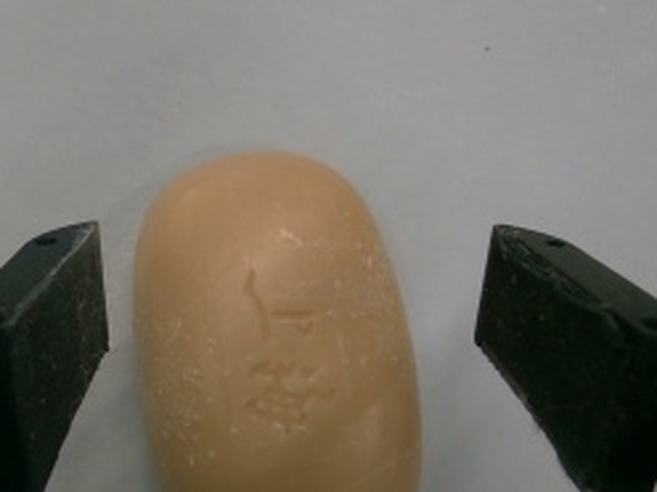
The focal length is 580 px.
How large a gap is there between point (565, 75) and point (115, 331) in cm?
14.2

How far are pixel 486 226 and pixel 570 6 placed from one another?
7.5 centimetres

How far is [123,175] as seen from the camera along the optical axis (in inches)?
5.54

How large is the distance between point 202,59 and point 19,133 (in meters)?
0.051

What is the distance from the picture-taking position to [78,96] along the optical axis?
14.4 cm

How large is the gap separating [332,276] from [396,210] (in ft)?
0.181

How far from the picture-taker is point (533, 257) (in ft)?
0.317

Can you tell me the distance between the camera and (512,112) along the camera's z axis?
168 millimetres

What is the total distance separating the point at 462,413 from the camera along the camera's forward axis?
0.143 meters

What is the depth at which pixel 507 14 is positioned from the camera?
0.176 meters

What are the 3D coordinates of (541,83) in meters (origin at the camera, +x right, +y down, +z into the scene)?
(0.059, -0.046, 0.172)

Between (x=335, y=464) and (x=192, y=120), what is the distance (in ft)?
0.303

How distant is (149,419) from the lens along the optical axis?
99 millimetres

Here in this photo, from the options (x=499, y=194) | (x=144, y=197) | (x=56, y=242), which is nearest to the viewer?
(x=56, y=242)

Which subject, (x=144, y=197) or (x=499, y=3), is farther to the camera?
(x=499, y=3)

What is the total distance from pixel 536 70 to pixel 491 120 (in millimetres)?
22

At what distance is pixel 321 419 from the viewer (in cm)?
10.6

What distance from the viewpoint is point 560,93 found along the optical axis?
173mm

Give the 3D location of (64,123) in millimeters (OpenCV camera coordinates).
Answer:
(-67, -32, 141)

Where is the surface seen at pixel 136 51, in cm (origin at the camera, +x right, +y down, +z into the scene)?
(-5.1, -5.2, 15.0)

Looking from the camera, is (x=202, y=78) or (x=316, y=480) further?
(x=202, y=78)

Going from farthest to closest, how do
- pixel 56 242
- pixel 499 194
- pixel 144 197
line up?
pixel 499 194 → pixel 144 197 → pixel 56 242
